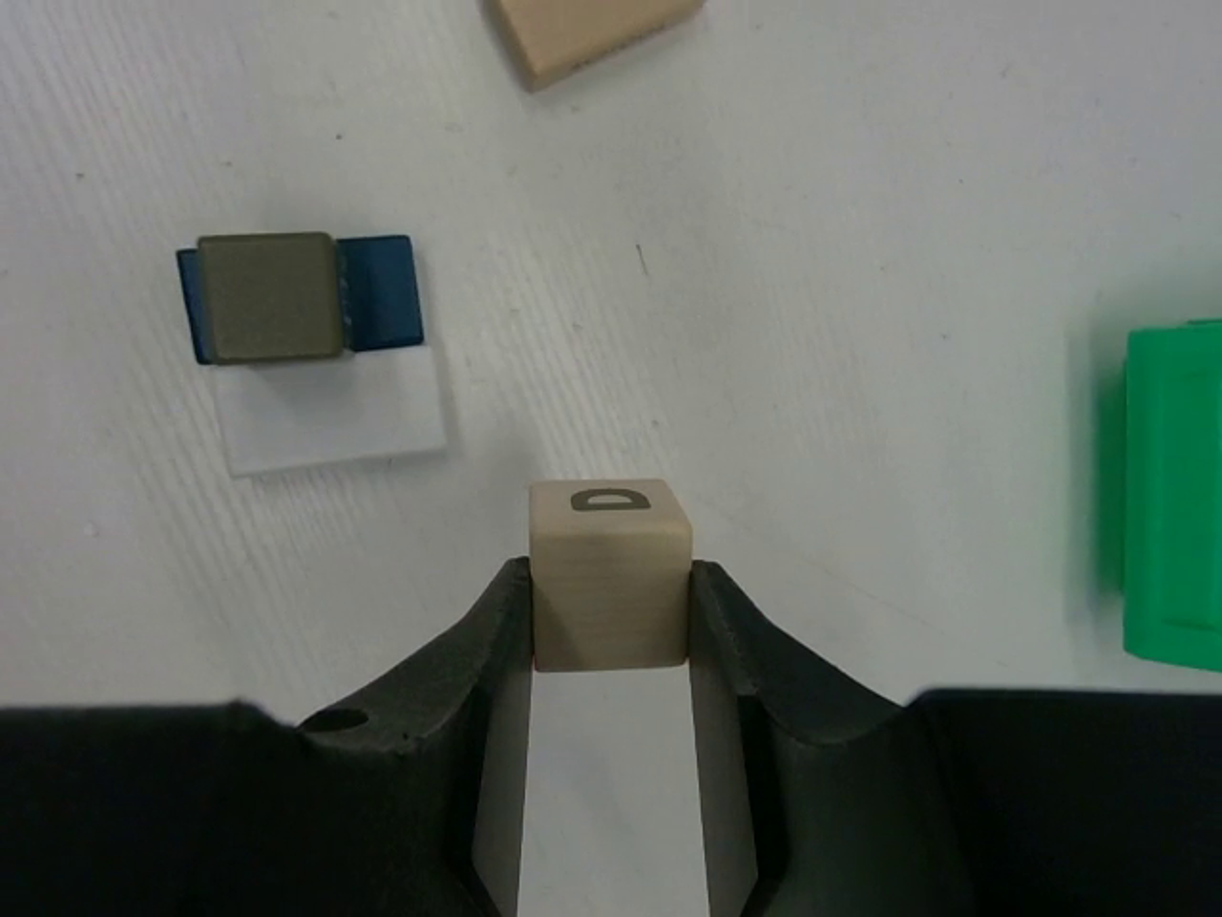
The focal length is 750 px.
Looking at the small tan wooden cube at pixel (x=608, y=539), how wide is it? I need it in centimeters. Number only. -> 2.7
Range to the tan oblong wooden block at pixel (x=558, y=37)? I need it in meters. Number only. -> 0.203
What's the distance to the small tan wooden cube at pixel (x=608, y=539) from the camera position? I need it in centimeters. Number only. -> 13.0
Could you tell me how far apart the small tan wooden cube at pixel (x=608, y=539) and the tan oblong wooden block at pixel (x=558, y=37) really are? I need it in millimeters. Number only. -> 150
